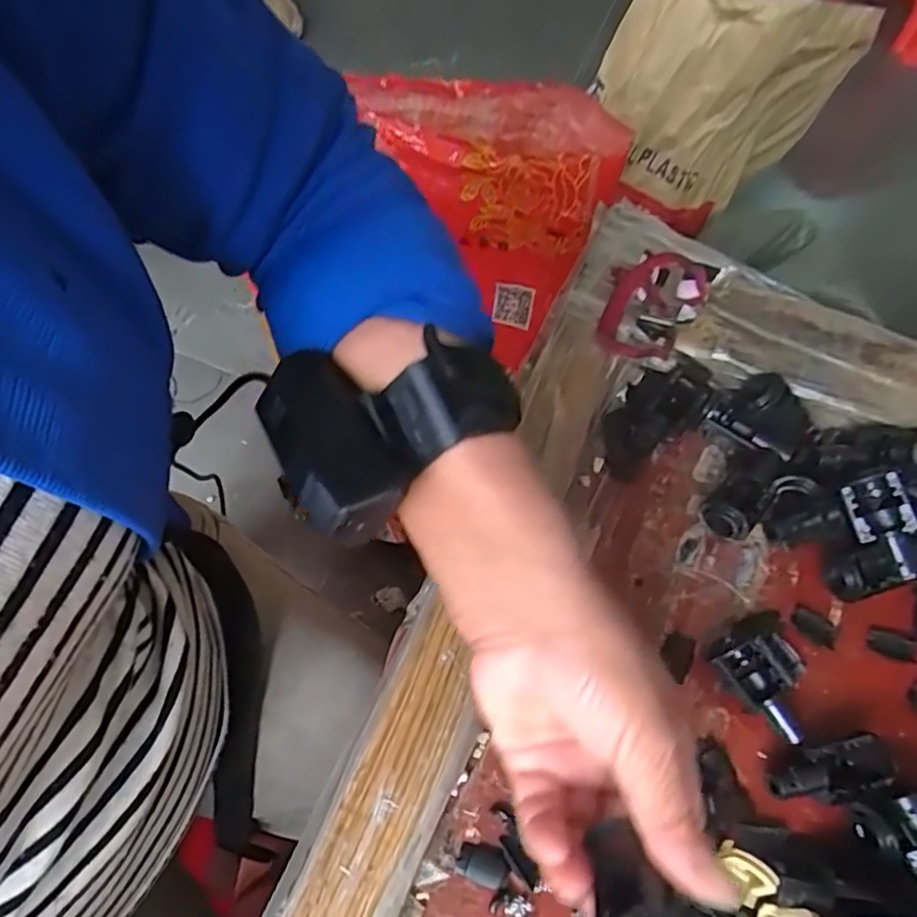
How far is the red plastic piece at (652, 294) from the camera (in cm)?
37.2
